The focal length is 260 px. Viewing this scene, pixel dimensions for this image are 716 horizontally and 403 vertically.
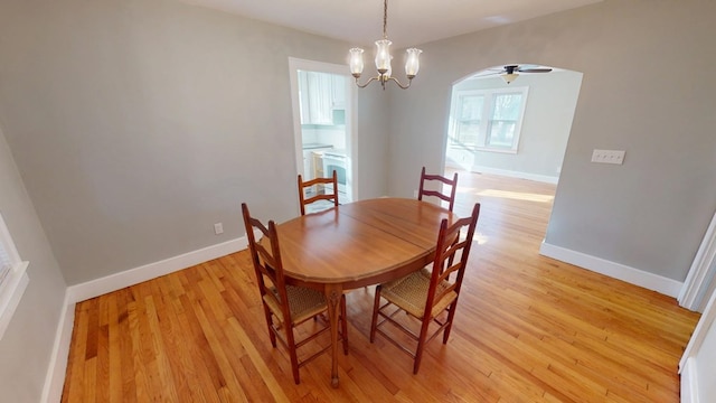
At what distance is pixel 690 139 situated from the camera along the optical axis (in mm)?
2012

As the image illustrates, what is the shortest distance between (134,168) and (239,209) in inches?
38.3

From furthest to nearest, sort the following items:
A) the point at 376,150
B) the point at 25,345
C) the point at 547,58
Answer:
the point at 376,150
the point at 547,58
the point at 25,345

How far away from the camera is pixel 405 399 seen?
4.71ft

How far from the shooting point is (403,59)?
3633mm

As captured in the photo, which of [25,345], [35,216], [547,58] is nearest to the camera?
[25,345]

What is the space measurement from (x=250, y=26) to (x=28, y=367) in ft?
9.44

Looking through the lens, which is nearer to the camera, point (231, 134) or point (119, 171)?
point (119, 171)

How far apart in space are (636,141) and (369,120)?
282 cm

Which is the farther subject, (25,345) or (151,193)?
(151,193)

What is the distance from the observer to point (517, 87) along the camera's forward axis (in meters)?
6.27

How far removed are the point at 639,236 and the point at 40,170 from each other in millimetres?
4865

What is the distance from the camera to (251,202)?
9.72 feet

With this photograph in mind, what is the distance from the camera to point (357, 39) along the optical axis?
10.6 ft

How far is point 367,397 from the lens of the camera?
144 cm

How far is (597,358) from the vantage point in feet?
5.50

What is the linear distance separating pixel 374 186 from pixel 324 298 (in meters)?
2.92

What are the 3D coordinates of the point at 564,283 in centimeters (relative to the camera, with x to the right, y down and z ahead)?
(191, 76, 243)

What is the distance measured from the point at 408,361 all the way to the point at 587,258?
7.37ft

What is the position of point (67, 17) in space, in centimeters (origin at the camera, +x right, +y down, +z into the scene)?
(-202, -128, 182)

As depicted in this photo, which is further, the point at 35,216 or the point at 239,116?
the point at 239,116

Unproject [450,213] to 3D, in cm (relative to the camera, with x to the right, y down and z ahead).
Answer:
(73, 9, 206)

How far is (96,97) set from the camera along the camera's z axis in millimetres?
1995
